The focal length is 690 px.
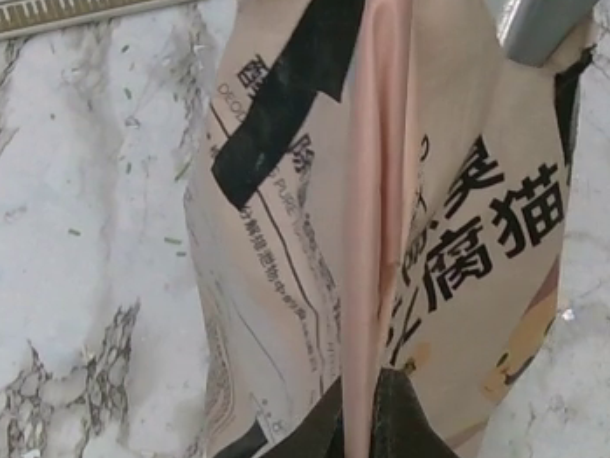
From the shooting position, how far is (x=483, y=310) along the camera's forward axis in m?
0.22

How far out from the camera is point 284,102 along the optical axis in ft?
0.65

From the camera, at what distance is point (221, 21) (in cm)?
42.3

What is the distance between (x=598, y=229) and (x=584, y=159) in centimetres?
4.3

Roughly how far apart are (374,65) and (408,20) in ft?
0.03

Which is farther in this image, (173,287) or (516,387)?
(173,287)

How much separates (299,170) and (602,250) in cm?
24.6

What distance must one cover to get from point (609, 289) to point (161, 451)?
257mm

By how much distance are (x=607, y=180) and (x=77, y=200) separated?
29.8cm

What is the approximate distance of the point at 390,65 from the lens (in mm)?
118

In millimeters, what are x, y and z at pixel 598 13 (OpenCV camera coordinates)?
(181, -134, 416)

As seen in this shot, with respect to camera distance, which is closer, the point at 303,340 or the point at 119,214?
the point at 303,340

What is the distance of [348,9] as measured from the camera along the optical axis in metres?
0.18

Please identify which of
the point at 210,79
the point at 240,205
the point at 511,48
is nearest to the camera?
the point at 511,48

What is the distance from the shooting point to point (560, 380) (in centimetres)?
35.1

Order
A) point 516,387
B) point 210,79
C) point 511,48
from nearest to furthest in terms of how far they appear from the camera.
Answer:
point 511,48 → point 516,387 → point 210,79

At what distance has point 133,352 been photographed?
0.37m

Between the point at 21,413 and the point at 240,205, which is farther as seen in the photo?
the point at 21,413

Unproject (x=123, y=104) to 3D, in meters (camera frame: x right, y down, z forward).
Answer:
(-0.100, -0.069, 0.411)

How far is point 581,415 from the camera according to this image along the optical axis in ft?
1.13

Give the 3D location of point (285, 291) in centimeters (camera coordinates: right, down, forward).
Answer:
(-0.5, 1.9, 20.5)

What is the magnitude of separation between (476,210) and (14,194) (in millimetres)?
286

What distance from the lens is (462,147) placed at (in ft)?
0.56
